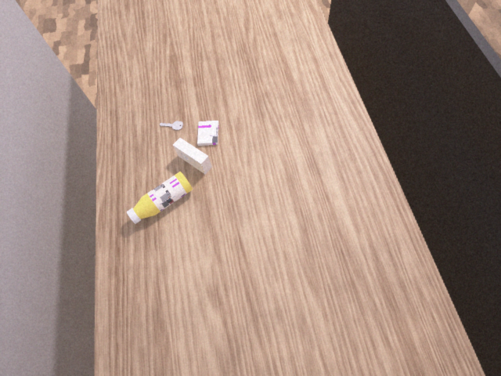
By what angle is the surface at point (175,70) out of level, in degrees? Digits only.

0

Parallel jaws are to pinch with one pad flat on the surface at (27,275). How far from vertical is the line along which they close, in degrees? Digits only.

90

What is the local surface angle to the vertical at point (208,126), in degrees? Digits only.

90

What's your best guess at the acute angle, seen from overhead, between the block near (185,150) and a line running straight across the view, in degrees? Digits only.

37

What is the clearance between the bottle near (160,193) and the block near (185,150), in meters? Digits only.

0.034

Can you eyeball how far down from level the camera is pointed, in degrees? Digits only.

64

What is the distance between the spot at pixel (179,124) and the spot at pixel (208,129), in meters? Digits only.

0.074

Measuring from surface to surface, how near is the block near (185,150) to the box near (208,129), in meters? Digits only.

0.024

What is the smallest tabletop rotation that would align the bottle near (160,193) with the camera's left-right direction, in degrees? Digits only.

37

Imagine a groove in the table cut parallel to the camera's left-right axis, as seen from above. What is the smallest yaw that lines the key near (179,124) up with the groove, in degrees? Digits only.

9

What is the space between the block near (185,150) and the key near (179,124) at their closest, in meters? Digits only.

0.056

